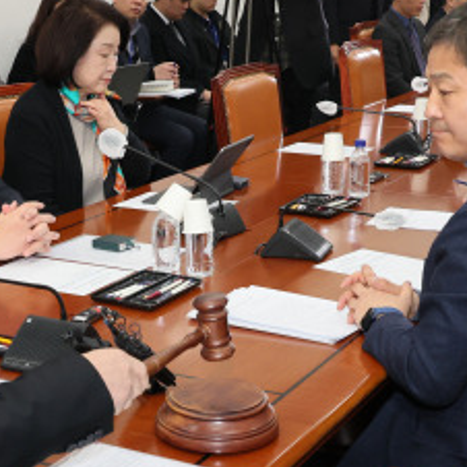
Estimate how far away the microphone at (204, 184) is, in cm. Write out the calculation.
Edges: (100, 143), (250, 143)
Physical span parallel to the image plane ≈ 37.5 cm
Span in the image = 250 - 100 = 150 px
Focal length ≈ 1060 px
Distance from the camera = focal length × physical span / span in the image = 1060 × 37.5 / 150 = 265.0 cm
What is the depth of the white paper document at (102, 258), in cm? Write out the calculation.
Edges: (52, 246), (153, 260)
Physical span parallel to the image plane ≈ 23.6 cm
Span in the image = √((153 - 52)² + (260 - 246)²) = 102 px
Distance from the camera = focal length × physical span / span in the image = 1060 × 23.6 / 102 = 245.3 cm
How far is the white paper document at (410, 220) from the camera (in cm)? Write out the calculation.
Edges: (370, 218), (448, 220)
Physical span parallel to the image plane ≈ 19.9 cm
Span in the image = √((448 - 370)² + (220 - 218)²) = 78 px
Distance from the camera = focal length × physical span / span in the image = 1060 × 19.9 / 78 = 270.4 cm
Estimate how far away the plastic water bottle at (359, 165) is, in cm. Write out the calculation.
Edges: (360, 138), (360, 198)
Physical span parallel to the image plane ≈ 17.7 cm
Span in the image = 198 - 138 = 60 px
Distance from the camera = focal length × physical span / span in the image = 1060 × 17.7 / 60 = 312.7 cm
